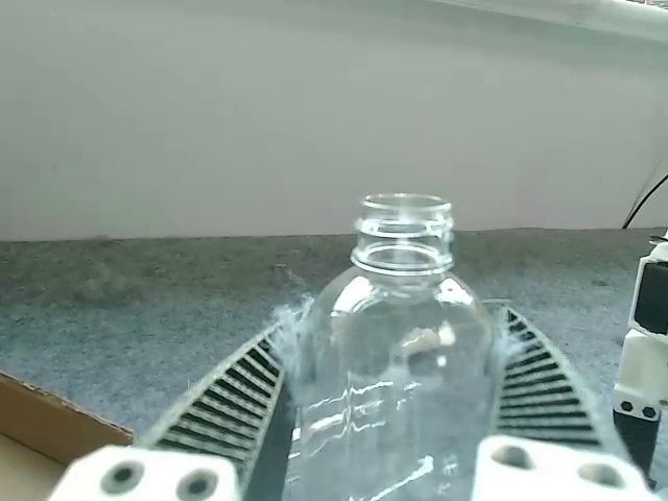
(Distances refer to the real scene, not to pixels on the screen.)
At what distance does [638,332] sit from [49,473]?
1.017 feet

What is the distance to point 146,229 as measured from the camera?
17.60 inches

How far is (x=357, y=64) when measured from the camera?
0.429 meters

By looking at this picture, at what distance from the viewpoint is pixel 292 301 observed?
1.277 feet

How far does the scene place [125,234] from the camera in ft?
1.455

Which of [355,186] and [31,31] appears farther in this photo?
[355,186]

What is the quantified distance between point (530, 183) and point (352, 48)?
0.907 feet

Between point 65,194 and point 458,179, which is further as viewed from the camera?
point 458,179

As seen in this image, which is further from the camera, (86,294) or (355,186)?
(355,186)

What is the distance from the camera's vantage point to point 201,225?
46.2cm

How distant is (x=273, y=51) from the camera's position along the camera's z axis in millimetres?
403

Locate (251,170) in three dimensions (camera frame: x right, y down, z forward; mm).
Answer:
(-78, -75, 449)

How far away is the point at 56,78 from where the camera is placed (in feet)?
1.201

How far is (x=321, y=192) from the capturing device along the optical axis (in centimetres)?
48.3

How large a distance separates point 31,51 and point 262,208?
223 mm

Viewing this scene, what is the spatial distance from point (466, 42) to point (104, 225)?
378 millimetres

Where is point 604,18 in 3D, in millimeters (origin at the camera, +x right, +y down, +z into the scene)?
(268, -229, 466)
